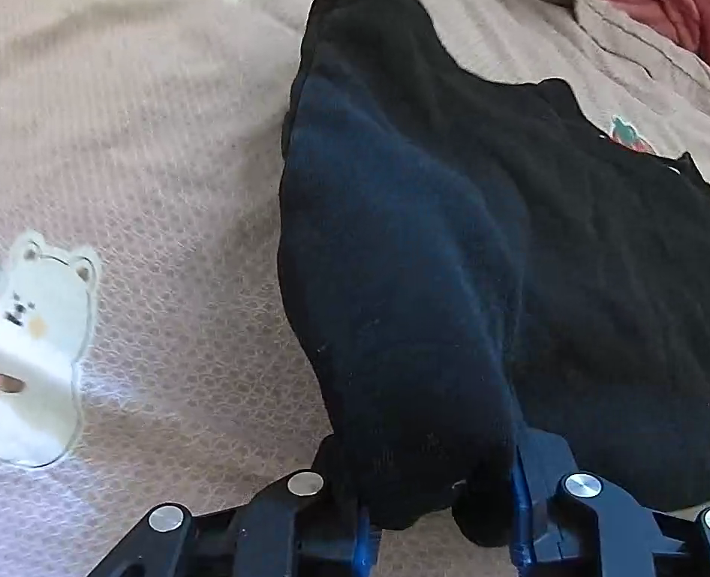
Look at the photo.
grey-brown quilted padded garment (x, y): not found
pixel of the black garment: column 593, row 274
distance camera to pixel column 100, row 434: 126 mm
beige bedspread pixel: column 105, row 124
